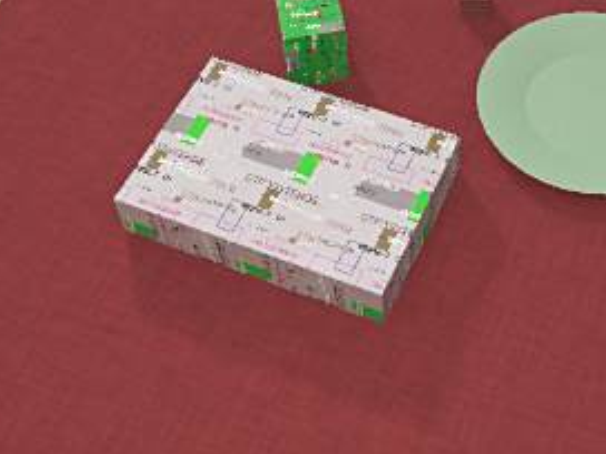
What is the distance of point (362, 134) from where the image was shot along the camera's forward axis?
3.912ft

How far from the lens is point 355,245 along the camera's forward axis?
44.12 inches

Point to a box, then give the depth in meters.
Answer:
[292,188], 1.164 meters

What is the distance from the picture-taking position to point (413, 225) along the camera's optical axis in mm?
1127

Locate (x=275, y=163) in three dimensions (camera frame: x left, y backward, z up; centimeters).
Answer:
(2.7, -118.2, 6.3)

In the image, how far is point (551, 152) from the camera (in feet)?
4.000

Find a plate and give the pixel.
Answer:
[593, 103]

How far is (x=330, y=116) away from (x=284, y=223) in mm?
136

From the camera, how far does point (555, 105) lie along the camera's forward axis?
4.122 ft

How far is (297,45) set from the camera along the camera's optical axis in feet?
4.100

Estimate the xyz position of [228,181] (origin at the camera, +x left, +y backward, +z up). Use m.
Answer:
(0.073, -1.176, 0.045)

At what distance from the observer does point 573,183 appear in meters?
1.185

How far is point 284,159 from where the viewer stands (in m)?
1.184

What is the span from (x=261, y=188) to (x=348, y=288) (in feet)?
0.460
